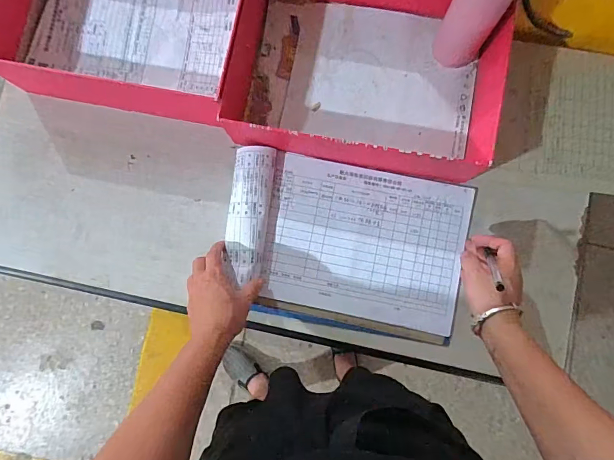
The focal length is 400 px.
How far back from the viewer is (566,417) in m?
0.370

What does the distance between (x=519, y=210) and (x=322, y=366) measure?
32.82 inches

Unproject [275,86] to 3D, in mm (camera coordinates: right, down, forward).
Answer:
(-47, -215, 594)

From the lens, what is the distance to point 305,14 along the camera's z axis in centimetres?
60.8

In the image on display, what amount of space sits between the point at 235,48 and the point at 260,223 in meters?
0.232

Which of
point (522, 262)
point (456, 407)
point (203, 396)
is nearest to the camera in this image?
point (203, 396)

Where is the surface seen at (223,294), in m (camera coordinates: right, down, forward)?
(-0.100, 0.077, 0.479)

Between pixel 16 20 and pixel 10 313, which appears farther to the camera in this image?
pixel 10 313

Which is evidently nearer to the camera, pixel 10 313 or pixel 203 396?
pixel 203 396

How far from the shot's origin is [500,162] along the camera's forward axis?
57.5 centimetres

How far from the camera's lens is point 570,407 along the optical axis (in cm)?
37.3

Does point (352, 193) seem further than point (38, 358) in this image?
No

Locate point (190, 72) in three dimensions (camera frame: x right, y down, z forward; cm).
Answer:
(-17.3, -23.4, 59.0)

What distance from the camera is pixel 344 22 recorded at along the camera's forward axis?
0.599 metres

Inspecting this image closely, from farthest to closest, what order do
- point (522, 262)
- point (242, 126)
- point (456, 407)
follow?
point (456, 407) → point (522, 262) → point (242, 126)

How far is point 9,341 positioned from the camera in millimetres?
1293

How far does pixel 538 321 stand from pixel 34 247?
73.8 centimetres

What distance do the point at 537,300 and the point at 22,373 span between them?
58.27 inches

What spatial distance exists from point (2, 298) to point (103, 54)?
112.7cm

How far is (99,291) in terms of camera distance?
588 millimetres

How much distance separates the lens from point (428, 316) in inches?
21.91

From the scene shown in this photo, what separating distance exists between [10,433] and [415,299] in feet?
4.584

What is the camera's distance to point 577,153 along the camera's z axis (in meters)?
0.570
